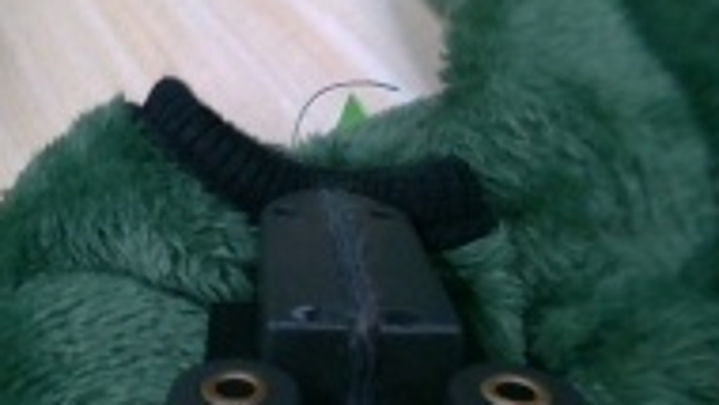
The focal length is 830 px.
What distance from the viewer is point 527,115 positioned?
0.101 metres

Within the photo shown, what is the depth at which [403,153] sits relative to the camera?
113 millimetres

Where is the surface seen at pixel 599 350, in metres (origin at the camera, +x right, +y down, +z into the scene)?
(0.027, 0.017, 0.099)

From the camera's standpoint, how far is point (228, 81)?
6.78 inches

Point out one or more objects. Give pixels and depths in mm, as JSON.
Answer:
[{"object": "green fleece garment", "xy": [656, 100], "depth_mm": 103}]

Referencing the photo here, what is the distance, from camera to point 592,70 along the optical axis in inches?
3.95

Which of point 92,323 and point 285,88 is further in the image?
point 285,88

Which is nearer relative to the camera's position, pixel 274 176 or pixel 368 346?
pixel 368 346

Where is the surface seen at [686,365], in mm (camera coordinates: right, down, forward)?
(36, 18, 97)

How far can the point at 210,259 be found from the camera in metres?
0.103

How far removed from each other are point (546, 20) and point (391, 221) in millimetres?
32

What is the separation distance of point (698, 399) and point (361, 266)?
41 mm

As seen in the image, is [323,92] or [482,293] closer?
[482,293]

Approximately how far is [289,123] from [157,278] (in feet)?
0.224

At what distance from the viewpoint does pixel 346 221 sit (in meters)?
0.096

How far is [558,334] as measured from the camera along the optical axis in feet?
0.327

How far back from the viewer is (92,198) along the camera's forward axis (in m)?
0.113
